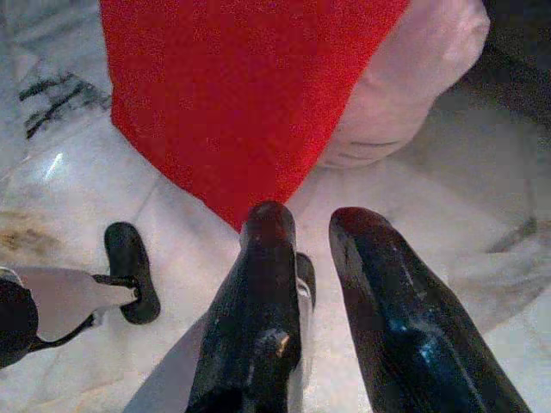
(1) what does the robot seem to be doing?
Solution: It looks like the open gripper is reaching toward the red fabric-like item, maybe to pick it up.
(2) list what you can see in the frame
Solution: black gripper fingers, red fabric-like item, pale puffy item, white and black parts with dark foot-like ends, pale marbled surface
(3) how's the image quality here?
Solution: grainy and a bit soft
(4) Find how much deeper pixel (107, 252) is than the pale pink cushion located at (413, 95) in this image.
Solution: Roughly 24 centimetres farther from the camera.
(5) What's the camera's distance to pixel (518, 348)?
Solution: It's roughly 60 centimetres from the lens.
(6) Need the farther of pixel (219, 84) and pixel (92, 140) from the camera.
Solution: Pixel (92, 140) is the more distant one.
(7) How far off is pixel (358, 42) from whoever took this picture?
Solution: Depth: 28 centimetres.
